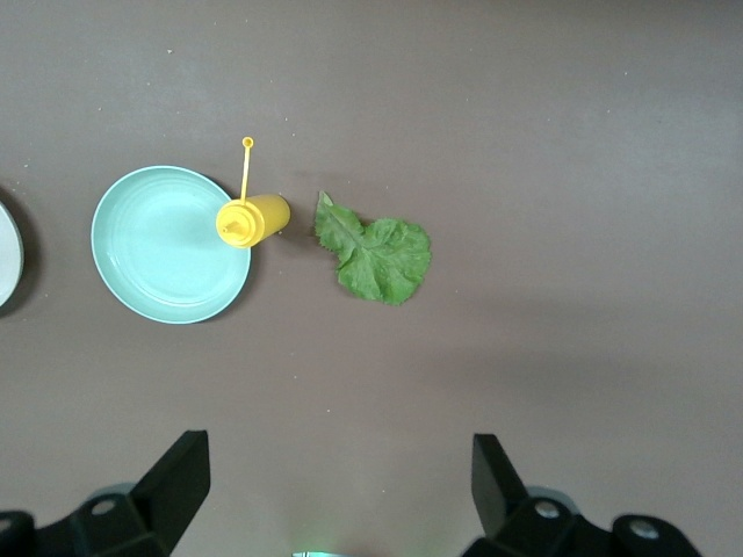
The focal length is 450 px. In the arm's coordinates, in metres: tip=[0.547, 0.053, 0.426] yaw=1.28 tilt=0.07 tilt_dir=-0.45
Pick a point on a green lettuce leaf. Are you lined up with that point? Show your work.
Green lettuce leaf: at (386, 254)
Where the gripper would land: (366, 265)
Error right in the picture ≈ 0.025 m
Error up in the picture ≈ 0.013 m
Picture right, in the arm's axes = (cos(yaw), sin(yaw)) = (cos(1.28), sin(1.28)) = (0.287, 0.958)
Picture up, in the arm's axes = (-sin(yaw), cos(yaw)) = (-0.958, 0.287)
Move = error right × picture right + error up × picture up = 0.025 × (0.287, 0.958) + 0.013 × (-0.958, 0.287) = (-0.005, 0.028) m
Goal = tip + move = (0.547, 0.053) + (-0.005, 0.028) = (0.542, 0.081) m
Distance to move = √((-0.005)² + 0.028²) = 0.028 m
Lined up (within 0.02 m)? 0.028 ≥ 0.02, so no
